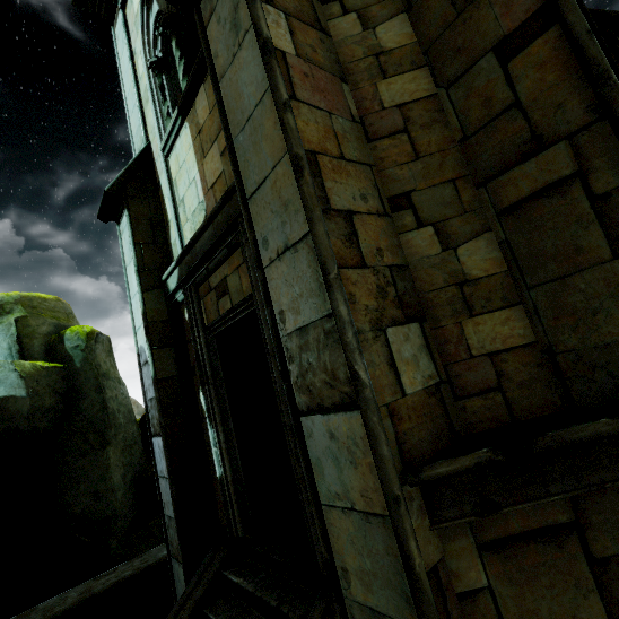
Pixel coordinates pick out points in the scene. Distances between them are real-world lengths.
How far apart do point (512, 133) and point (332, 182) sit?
128 cm

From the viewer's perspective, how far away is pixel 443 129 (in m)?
2.70

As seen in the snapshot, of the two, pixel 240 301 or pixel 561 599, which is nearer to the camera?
pixel 561 599

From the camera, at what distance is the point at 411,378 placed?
2252 mm

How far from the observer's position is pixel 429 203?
104 inches

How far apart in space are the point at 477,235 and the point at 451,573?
2074 mm

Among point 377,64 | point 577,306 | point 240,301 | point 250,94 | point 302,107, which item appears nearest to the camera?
point 577,306

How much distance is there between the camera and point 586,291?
2133 mm

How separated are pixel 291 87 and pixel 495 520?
2941mm

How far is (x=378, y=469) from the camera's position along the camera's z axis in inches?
75.6

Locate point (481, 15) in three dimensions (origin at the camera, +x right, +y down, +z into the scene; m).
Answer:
(1.23, -2.09, 2.42)

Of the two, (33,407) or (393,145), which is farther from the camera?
(33,407)

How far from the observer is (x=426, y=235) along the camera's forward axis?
103 inches

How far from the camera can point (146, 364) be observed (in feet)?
18.6

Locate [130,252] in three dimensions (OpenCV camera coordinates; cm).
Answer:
(-286, -93, 589)

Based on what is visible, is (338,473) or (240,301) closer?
(338,473)

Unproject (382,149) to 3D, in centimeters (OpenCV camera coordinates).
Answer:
(57, -126, 276)

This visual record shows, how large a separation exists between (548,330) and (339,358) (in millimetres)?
1417

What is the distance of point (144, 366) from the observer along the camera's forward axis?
5.78 metres

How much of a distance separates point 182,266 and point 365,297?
3.54 m

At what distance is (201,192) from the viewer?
15.6 ft

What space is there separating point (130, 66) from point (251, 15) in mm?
5591

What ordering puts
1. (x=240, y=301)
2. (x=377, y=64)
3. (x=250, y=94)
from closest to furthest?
(x=250, y=94) < (x=377, y=64) < (x=240, y=301)
